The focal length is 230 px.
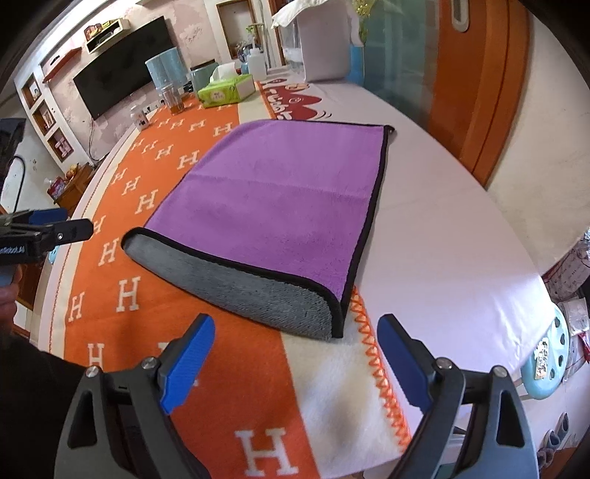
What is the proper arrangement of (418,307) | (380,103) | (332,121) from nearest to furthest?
(418,307) → (332,121) → (380,103)

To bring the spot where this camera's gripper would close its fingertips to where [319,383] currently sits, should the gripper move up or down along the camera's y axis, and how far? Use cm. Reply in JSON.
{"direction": "down", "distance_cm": 6.4}

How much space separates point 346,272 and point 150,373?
0.550 ft

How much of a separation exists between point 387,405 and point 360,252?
13.7 cm

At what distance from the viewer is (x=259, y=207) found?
254 millimetres

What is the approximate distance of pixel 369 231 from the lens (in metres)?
0.222

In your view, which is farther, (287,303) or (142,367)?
(287,303)

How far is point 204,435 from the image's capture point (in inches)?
5.31

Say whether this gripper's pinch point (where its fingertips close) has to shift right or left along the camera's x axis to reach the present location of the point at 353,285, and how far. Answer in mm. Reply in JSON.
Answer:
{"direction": "right", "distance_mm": 48}

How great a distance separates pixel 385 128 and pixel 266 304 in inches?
12.88

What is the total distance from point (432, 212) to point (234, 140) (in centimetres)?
33.2

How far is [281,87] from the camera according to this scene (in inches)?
20.61

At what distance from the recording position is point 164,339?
188mm

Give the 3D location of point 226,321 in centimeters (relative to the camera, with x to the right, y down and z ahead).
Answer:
(-6.3, 6.2, 19.2)

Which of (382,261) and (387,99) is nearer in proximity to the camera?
(382,261)

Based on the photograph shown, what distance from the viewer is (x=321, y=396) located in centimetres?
14.7

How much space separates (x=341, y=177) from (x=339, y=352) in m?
0.201

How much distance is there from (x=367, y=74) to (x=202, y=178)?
0.559 metres

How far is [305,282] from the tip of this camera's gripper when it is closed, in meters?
0.051

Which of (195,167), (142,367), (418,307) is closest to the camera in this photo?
(142,367)

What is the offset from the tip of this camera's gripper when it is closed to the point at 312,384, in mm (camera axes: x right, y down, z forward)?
(12, 65, 25)

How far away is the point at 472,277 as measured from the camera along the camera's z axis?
17.7cm

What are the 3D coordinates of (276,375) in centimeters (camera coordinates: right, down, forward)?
(-1.6, 9.8, 16.1)

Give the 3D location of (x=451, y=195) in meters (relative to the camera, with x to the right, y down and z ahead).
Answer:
(0.203, -0.075, 0.236)

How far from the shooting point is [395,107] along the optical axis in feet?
1.507

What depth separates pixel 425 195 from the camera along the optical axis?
240 millimetres

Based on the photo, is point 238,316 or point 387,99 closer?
point 238,316
